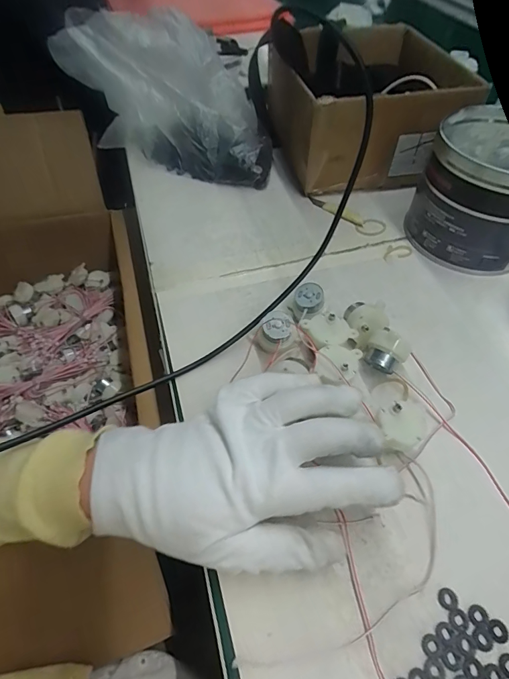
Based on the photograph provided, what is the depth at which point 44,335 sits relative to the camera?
532 millimetres

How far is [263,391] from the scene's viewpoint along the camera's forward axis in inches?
10.06

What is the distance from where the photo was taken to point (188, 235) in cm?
41.7

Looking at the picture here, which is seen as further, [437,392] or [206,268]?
[206,268]

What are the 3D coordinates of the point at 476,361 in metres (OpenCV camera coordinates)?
(0.184, 0.018, 0.322)

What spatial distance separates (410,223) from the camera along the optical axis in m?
0.408

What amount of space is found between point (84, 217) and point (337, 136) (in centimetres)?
38.1

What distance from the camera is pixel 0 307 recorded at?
58.6 cm

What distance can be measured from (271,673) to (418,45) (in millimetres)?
620

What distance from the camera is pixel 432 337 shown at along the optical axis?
337 millimetres

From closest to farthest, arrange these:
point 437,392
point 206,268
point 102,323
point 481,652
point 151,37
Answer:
point 481,652
point 437,392
point 206,268
point 151,37
point 102,323

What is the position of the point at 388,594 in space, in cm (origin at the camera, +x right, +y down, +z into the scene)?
(7.7, 14.6, 22.3)

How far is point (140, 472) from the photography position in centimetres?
21.4

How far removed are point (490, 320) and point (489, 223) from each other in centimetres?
8.6

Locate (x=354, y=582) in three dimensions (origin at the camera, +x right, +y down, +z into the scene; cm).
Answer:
(5.8, 14.0, 22.5)

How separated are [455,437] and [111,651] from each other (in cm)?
32.1

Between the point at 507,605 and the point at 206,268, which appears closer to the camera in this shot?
the point at 507,605

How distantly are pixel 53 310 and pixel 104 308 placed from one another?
77 millimetres

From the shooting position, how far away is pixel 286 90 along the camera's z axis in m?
0.451

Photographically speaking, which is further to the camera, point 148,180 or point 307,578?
point 148,180

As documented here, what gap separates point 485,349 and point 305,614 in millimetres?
245

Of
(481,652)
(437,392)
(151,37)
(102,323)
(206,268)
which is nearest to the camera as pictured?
(481,652)

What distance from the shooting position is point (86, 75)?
51.8 cm
